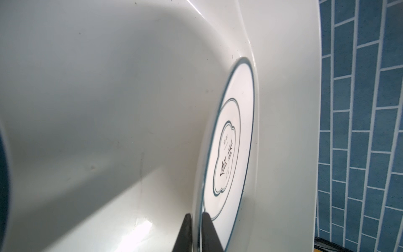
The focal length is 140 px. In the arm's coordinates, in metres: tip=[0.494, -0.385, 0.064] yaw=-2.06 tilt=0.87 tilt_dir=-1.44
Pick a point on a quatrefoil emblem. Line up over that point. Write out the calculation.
Quatrefoil emblem: at (231, 130)
Spot straight below the gripper: (162, 200)
Error right in the image ≈ 0.089 m
Error up in the image ≈ 0.059 m
Image right, in the arm's axes = (cos(yaw), sin(yaw)) = (cos(-2.06), sin(-2.06)) = (-0.470, -0.883)
Image up, in the arm's axes = (-sin(yaw), cos(yaw)) = (0.883, -0.470)
Move = error right * image right + error up * image up = 0.089 * (-0.470, -0.883) + 0.059 * (0.883, -0.470) = (0.010, -0.106) m
Goal = tip + move = (0.494, -0.385) + (0.010, -0.106) = (0.504, -0.491) m
Length of the move = sqrt(0.010^2 + (-0.106)^2) = 0.106 m
Already lined up (within 0.02 m)? 0.106 >= 0.02, so no
